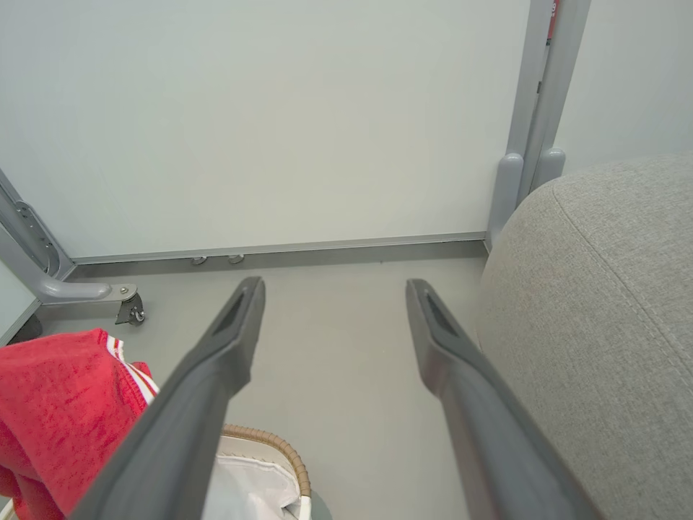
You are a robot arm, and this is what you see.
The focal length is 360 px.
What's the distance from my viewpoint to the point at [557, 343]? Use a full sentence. The camera is separated from the point at [557, 343] by 28.1 cm.
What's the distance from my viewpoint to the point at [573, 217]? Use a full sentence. The camera is separated from the point at [573, 217] by 31.7 cm.
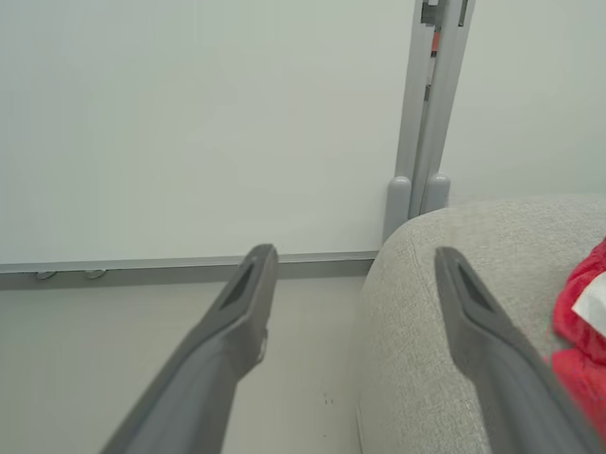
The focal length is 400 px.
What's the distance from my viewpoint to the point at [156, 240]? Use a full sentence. The camera is separated from the point at [156, 240] by 70.8 cm.
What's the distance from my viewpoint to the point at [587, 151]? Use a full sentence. The camera is separated from the point at [587, 151] by 62.7 cm.
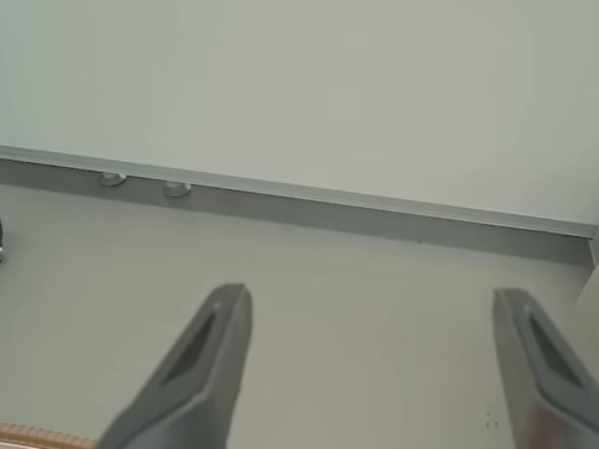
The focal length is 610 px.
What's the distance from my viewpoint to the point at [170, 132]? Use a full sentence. The camera is separated from the point at [170, 132] by 75.2 cm.
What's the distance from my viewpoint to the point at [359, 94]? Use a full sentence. The camera is separated from the point at [359, 94] by 66.8 cm.
